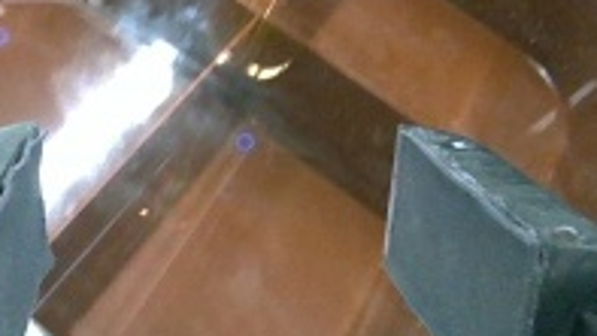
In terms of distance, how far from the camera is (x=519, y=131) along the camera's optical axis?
0.293 metres

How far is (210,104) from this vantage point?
8.92 inches

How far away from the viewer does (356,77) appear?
21.7 centimetres

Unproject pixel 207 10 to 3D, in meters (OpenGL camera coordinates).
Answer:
(-0.032, 0.054, -0.224)

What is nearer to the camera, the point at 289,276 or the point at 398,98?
the point at 289,276

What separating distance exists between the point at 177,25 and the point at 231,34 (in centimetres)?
2.3

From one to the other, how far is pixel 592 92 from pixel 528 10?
4.3 cm

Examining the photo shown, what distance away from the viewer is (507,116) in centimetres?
29.4

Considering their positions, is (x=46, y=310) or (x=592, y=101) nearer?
(x=46, y=310)

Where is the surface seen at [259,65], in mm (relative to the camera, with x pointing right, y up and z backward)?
(-14, 35, -226)

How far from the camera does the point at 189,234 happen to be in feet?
0.698

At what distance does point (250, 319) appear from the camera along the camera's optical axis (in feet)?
0.682

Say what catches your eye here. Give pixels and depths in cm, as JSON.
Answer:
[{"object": "divider", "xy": [156, 52], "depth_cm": 24.1}]

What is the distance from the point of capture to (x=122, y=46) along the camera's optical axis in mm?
238

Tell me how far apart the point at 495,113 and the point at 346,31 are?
0.070 metres

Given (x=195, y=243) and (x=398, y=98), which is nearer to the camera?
(x=195, y=243)

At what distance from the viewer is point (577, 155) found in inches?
10.90

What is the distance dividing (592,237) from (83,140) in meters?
0.173
